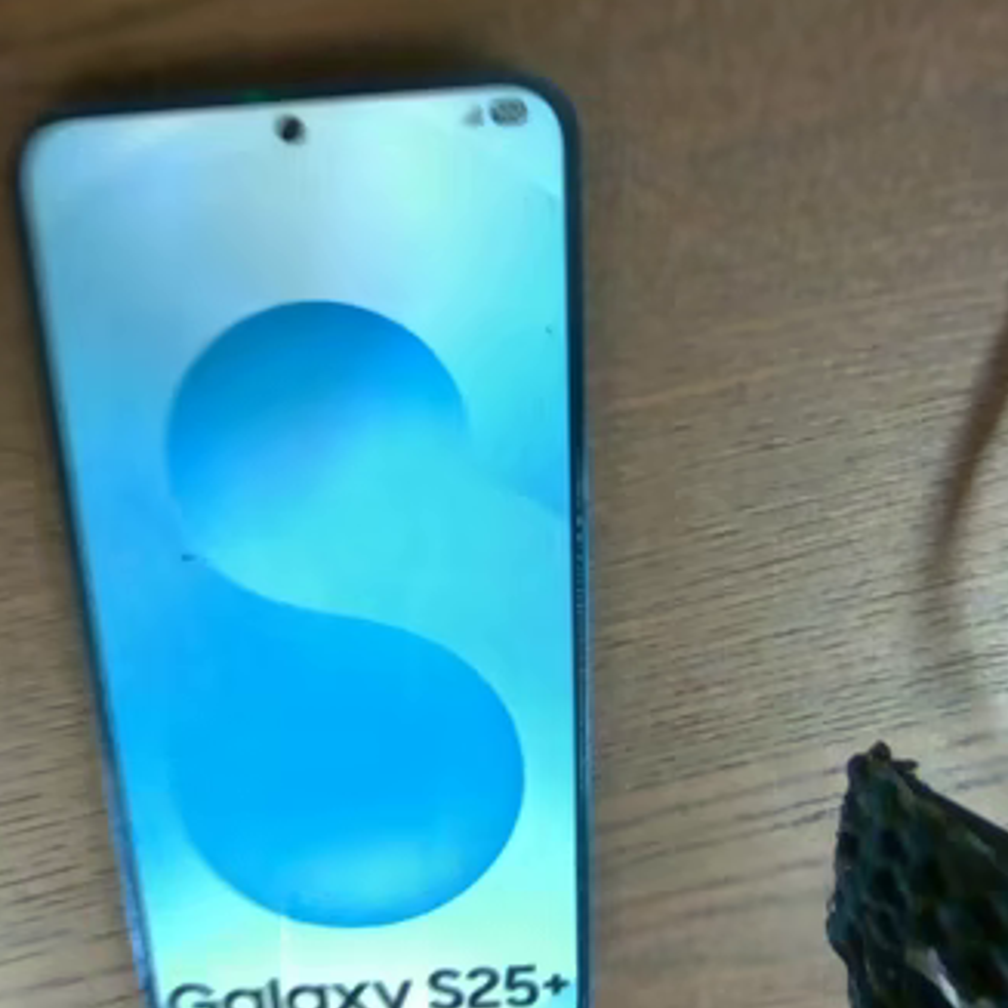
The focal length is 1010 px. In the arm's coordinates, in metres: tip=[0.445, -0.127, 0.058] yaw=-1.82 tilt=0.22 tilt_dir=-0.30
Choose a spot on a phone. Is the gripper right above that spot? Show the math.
Phone: at (306, 522)
Spot straight below the gripper: (371, 600)
Offset right in the image ≈ -0.009 m
Offset up in the image ≈ 0.012 m
Image right, in the arm's axes = (cos(yaw), sin(yaw)) = (cos(-1.82), sin(-1.82)) = (-0.247, -0.969)
Image up, in the arm's axes = (-sin(yaw), cos(yaw)) = (0.969, -0.247)
Move = offset right × image right + offset up × image up = -0.009 × (-0.247, -0.969) + 0.012 × (0.969, -0.247) = (0.014, 0.006) m
Goal = tip + move = (0.445, -0.127) + (0.014, 0.006) = (0.459, -0.121) m
Length of the move = √(0.014² + 0.006²) = 0.015 m
Lined up (within 0.02 m)? 0.015 < 0.02, so yes
